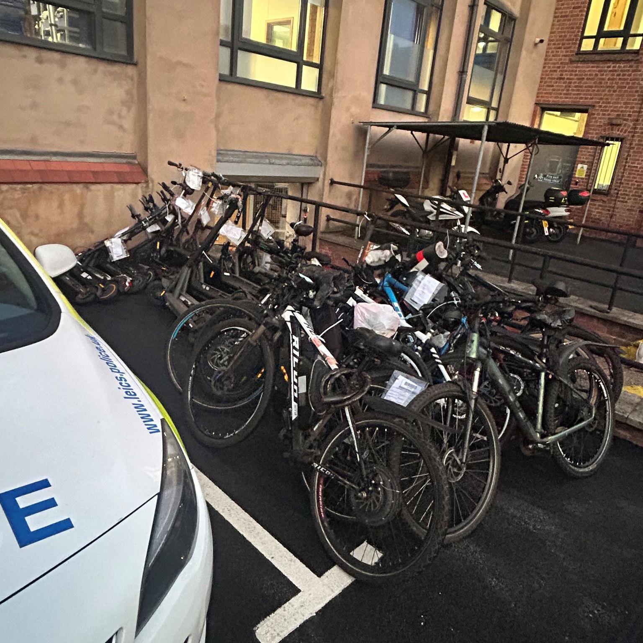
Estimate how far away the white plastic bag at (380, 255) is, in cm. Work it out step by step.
Endpoints: (364, 259), (397, 250)
Physical size: about 27.7 cm
Apparent size = sqrt((397 - 364)^2 + (259 - 250)^2) = 34 px
Focal length: about 500 px
Distance = focal length * physical size / apparent size = 500 * 27.7 / 34 = 407.4 cm
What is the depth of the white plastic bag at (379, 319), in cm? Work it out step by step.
Endpoints: (353, 312), (399, 325)
Physical size: about 30.5 cm
Apparent size = sqrt((399 - 353)^2 + (325 - 312)^2) = 48 px
Distance = focal length * physical size / apparent size = 500 * 30.5 / 48 = 317.7 cm
